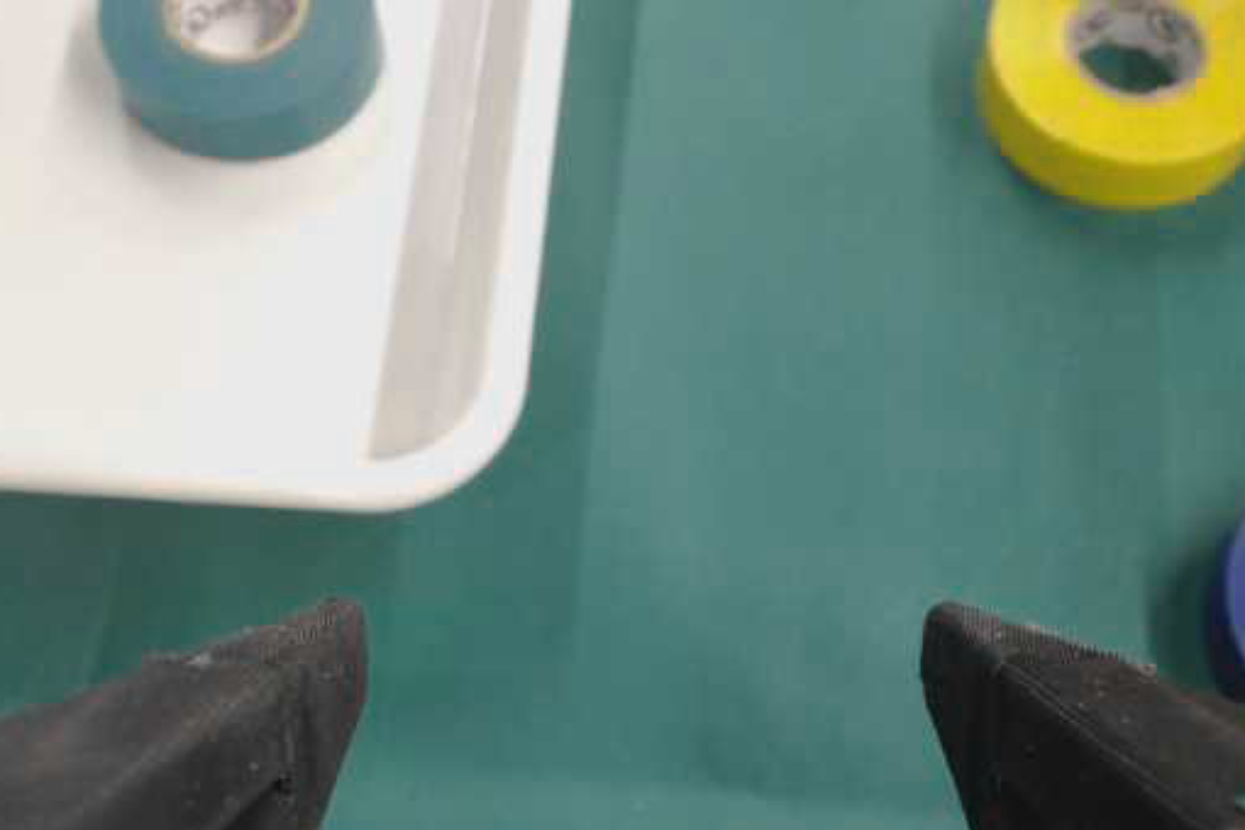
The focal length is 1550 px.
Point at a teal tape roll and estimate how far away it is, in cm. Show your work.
Pixel: (228, 79)
Edge pixels: (120, 79), (377, 79)
Size in pixels = 377 − 120 = 257 px
Physical size ≈ 6.4 cm
Depth = focal length × physical size ÷ size in pixels = 1550 × 6.4 ÷ 257 = 38.6 cm
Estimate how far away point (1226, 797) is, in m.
0.103
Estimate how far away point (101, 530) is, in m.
0.364
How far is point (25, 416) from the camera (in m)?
0.374
